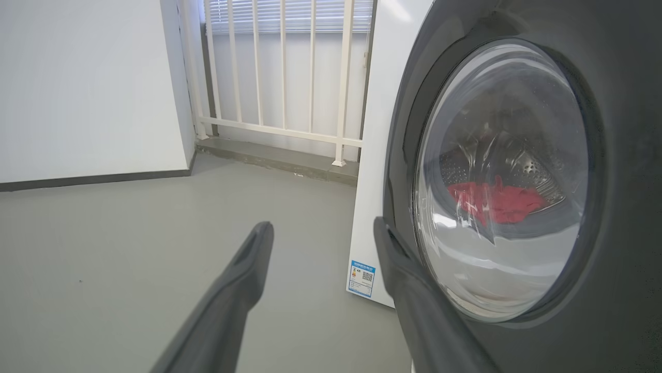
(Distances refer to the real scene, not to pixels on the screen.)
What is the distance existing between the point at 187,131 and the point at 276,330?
117.8cm

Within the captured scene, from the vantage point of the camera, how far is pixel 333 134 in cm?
124.4

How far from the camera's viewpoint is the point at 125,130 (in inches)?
45.62

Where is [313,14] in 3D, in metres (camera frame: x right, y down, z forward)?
(-0.067, -0.657, 0.985)

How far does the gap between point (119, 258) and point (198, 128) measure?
3.117 ft

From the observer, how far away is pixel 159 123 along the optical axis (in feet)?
3.90

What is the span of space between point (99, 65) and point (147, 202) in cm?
62.8

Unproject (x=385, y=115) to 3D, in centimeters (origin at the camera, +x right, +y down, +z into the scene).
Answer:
(10.0, -11.8, 45.9)

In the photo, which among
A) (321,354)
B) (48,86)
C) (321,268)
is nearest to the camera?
(321,354)

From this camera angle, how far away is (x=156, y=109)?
1163 mm

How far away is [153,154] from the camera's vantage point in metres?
1.23

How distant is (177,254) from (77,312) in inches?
9.95

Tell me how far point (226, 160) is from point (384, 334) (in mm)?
1290

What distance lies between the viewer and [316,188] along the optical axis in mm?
1258

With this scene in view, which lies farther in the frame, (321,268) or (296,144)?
(296,144)

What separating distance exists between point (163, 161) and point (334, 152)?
0.86 metres

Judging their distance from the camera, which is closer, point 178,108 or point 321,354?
point 321,354

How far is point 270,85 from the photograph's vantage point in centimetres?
124.6

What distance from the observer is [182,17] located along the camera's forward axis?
3.974 feet

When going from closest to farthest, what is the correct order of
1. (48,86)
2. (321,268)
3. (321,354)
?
1. (321,354)
2. (321,268)
3. (48,86)

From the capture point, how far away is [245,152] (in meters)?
1.42

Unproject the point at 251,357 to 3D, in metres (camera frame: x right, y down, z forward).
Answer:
(-0.158, 0.351, 0.502)

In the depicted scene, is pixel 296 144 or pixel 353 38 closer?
pixel 353 38
